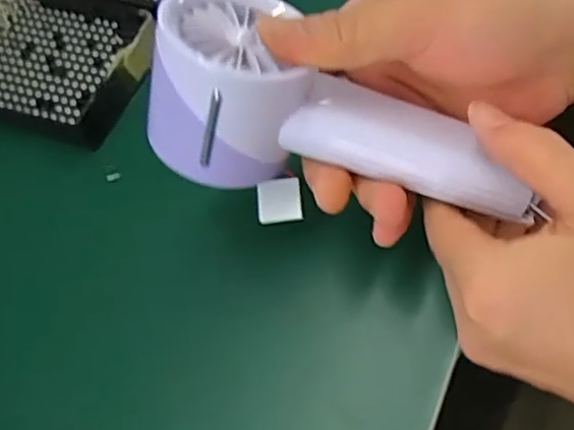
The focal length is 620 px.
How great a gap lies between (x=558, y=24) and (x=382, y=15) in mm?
72

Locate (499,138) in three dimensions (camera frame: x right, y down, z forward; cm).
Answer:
(8.3, -3.0, 23.4)

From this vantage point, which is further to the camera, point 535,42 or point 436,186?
point 436,186

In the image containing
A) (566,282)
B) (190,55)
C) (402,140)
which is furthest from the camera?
(402,140)

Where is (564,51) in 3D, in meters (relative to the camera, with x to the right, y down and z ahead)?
(0.117, -0.070, 0.246)

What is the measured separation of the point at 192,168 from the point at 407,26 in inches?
4.09

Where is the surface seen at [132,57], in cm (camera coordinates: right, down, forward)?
(-8.8, -9.4, 39.1)

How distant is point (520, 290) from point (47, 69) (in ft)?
1.04

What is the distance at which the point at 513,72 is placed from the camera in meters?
0.25

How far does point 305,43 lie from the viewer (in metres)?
0.24

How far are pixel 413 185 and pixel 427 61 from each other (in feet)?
0.17

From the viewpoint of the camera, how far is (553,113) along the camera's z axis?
27.0 centimetres

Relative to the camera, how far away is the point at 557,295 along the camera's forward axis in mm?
207

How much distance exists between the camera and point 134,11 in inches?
15.88

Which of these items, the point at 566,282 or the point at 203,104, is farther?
the point at 203,104

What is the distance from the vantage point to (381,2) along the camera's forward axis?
24.5cm

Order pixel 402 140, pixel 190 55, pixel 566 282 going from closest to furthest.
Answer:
pixel 566 282, pixel 190 55, pixel 402 140

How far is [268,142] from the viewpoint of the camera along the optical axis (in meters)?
0.26

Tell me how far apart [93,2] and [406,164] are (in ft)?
0.83

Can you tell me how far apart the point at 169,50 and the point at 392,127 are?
0.302ft

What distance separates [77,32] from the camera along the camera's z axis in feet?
1.36

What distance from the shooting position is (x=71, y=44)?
1.355 feet

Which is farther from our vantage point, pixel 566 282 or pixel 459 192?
pixel 459 192
